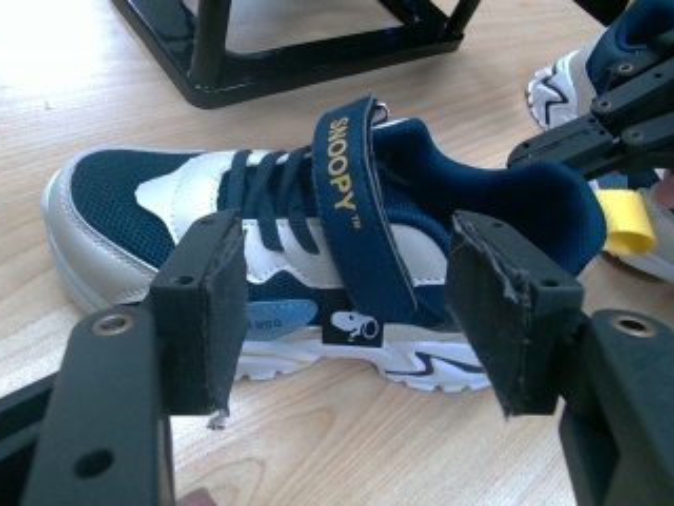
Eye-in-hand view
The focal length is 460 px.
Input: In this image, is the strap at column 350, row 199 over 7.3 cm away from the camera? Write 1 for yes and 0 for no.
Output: 1
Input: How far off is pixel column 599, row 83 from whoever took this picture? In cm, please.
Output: 34 cm
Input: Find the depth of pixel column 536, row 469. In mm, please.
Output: 217 mm
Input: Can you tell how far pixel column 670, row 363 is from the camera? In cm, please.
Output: 6 cm
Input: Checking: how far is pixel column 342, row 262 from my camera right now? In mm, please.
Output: 162 mm
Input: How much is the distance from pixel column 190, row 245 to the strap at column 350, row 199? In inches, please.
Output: 3 in
